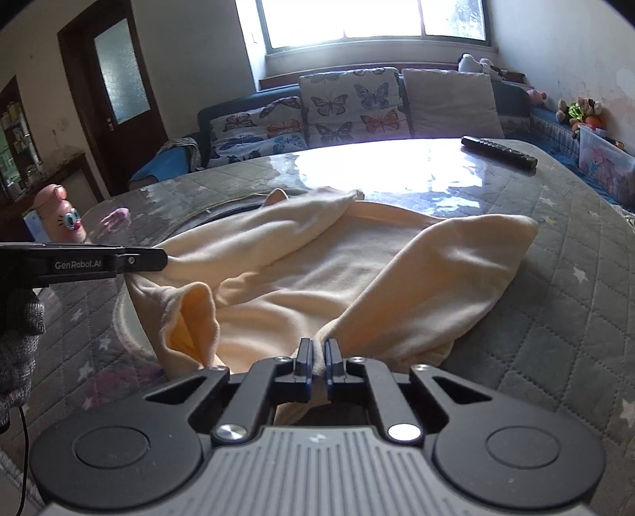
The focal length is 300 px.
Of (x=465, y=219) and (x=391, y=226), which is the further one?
(x=391, y=226)

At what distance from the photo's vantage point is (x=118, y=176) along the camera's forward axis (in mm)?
2237

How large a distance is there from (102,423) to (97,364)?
269 millimetres

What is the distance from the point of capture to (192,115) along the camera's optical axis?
1.782 m

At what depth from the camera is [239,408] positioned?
2.57 inches

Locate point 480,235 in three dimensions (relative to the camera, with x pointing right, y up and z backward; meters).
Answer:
(0.141, 0.034, -0.226)

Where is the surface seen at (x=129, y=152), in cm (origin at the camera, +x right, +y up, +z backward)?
(-170.5, 111.1, -212.0)

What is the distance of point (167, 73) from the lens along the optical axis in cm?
155.6

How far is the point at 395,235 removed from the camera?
27.9 cm

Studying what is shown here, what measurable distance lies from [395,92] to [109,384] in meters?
1.844

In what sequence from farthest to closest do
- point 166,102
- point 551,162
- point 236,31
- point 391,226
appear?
point 166,102 > point 236,31 > point 551,162 > point 391,226

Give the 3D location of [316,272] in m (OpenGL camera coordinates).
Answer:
(-0.001, 0.002, -0.265)

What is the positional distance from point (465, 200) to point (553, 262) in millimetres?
151

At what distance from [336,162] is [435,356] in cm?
41.7

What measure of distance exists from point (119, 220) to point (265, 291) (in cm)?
46.4

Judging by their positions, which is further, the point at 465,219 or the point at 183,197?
the point at 183,197

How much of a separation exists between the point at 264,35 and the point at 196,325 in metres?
2.766

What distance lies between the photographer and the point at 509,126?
144.5 cm

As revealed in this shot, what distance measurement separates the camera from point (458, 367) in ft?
0.590

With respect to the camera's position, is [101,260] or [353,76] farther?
[353,76]

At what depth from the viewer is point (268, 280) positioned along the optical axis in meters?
0.278

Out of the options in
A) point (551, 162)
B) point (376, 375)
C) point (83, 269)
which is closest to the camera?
point (376, 375)

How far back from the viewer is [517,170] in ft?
1.346
